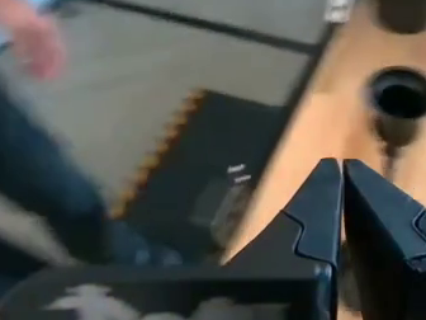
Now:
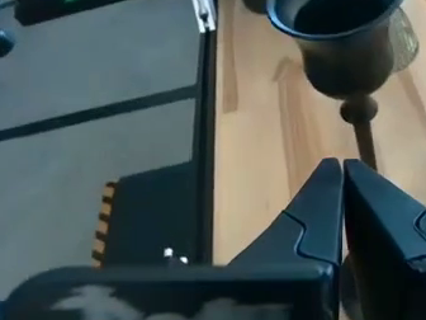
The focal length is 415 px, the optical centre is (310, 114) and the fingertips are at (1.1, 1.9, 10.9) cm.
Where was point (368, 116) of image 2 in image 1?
[397, 157]
